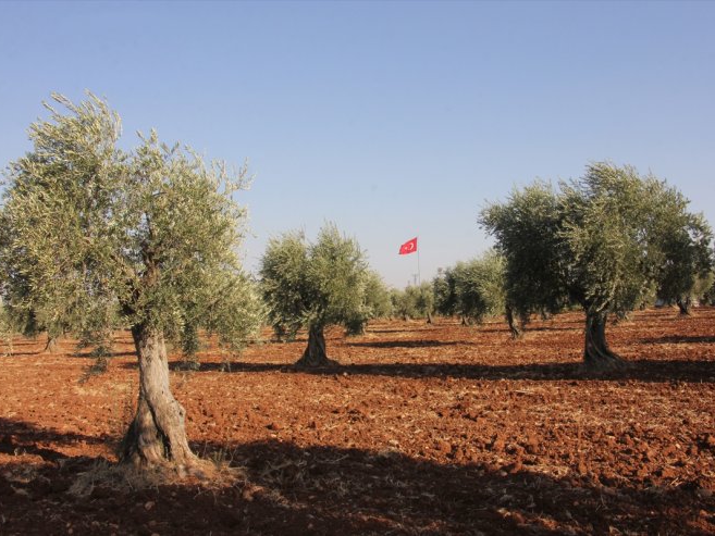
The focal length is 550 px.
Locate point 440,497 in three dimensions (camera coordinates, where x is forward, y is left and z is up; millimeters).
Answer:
(9689, -1444, -4010)

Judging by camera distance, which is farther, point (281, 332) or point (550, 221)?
point (281, 332)

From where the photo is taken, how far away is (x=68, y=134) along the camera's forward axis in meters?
10.4

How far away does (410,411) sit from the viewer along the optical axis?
17.1 meters

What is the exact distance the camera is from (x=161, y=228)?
10.5 metres

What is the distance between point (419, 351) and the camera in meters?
37.9

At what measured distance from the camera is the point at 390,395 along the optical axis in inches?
795

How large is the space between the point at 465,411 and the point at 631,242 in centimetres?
1152

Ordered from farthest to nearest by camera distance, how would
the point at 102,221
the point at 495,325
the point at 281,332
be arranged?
1. the point at 495,325
2. the point at 281,332
3. the point at 102,221

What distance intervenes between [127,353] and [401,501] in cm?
3971

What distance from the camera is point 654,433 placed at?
42.8 feet

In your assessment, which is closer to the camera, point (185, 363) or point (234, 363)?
point (185, 363)

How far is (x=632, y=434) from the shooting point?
1303 centimetres

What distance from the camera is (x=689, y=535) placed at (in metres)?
7.66

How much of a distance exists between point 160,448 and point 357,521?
14.4ft

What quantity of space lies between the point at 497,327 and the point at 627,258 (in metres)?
40.0

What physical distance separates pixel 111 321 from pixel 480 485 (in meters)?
7.49

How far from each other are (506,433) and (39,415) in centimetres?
1502

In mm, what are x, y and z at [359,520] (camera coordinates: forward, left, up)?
(8586, -34, -3911)

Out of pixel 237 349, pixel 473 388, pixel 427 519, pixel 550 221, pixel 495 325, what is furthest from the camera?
pixel 495 325

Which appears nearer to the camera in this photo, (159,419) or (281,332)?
(159,419)

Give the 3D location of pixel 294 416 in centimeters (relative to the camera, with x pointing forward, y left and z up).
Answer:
(1703, 194, -459)

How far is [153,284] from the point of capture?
34.7ft
